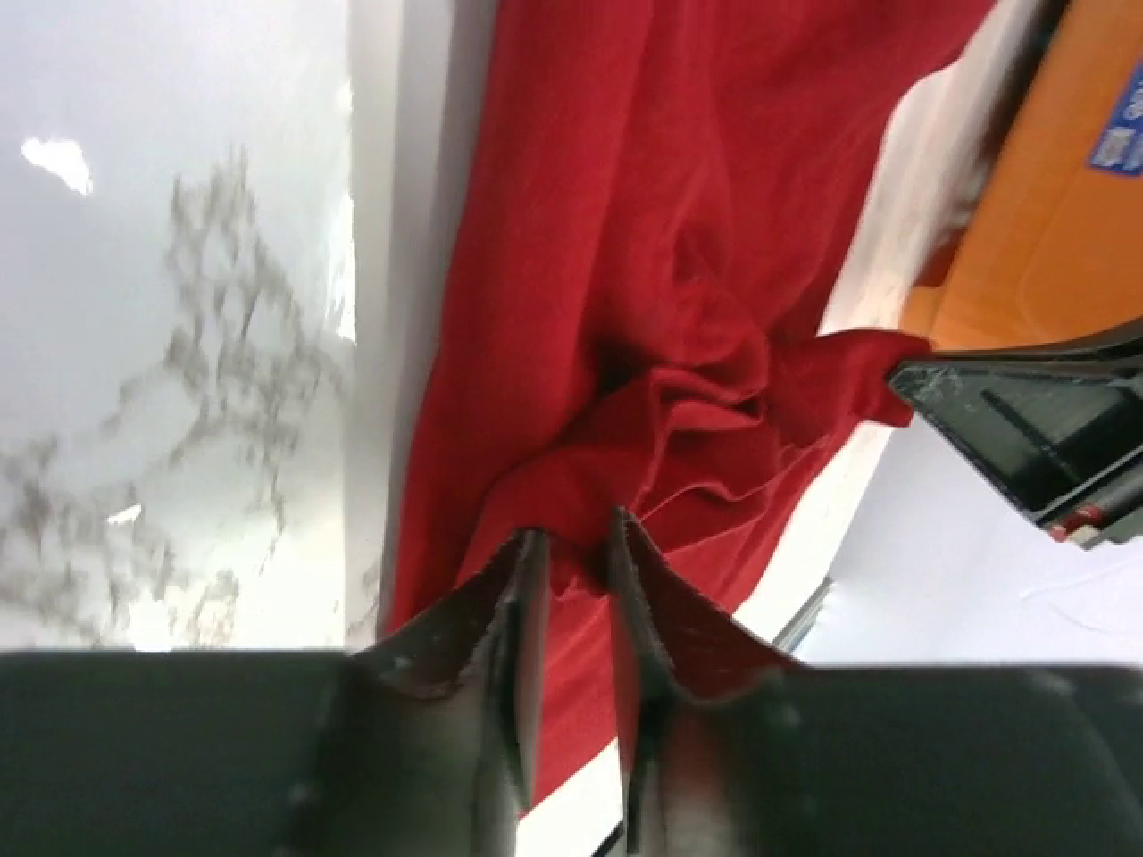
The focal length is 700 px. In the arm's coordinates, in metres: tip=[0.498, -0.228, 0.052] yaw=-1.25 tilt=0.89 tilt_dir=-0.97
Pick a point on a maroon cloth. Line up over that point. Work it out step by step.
Maroon cloth: pixel (672, 168)
Spot straight below the gripper: (517, 484)
Error right in the image ≈ 0.056 m
Error up in the image ≈ 0.056 m
Image right, in the arm's axes = (cos(yaw), sin(yaw)) = (cos(-1.25), sin(-1.25)) = (0.315, -0.949)
Image up, in the arm's axes = (-sin(yaw), cos(yaw)) = (0.949, 0.315)
Move = error right * image right + error up * image up = 0.056 * (0.315, -0.949) + 0.056 * (0.949, 0.315) = (0.071, -0.036) m
New position = tip + move = (0.498, -0.228) + (0.071, -0.036) = (0.569, -0.264) m
Distance to move = sqrt(0.071^2 + (-0.036)^2) = 0.080 m
Lined up before moving (within 0.02 m)? 0.080 >= 0.02, so no
